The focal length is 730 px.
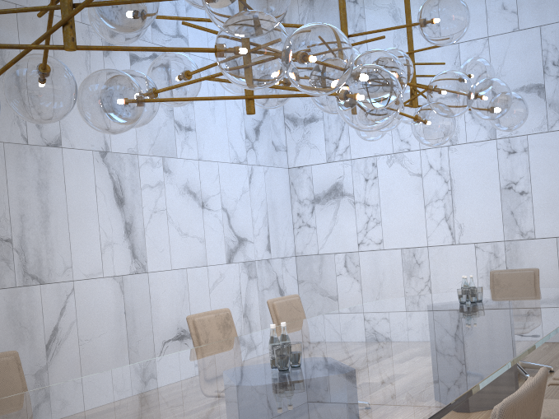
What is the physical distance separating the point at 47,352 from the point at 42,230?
1100 mm

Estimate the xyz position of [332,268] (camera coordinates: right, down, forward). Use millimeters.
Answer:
(728, 819, 10034)

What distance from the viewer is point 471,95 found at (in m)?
4.27

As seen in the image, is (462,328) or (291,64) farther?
(462,328)

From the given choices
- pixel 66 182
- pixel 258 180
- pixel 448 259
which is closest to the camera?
pixel 66 182

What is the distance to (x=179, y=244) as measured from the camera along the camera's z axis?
828cm

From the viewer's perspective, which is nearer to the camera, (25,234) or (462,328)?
(462,328)

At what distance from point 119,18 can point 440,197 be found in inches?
262

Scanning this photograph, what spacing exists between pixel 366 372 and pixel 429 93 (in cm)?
189

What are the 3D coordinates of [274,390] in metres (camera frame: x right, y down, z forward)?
(-0.02, 0.74, 2.96)

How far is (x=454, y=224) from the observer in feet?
29.9

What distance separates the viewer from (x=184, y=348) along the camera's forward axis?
322 inches

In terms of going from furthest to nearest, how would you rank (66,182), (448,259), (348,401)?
1. (448,259)
2. (66,182)
3. (348,401)

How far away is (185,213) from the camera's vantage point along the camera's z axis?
843cm

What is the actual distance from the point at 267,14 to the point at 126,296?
5644mm

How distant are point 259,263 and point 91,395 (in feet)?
20.9

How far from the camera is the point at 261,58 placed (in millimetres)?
2634

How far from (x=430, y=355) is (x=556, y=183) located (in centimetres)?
565

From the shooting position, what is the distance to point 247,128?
965 cm

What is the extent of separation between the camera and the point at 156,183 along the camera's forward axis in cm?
808

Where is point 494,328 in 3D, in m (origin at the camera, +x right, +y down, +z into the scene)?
(1.26, 0.70, 4.16)

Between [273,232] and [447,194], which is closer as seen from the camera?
[447,194]

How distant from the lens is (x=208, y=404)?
9.24 ft
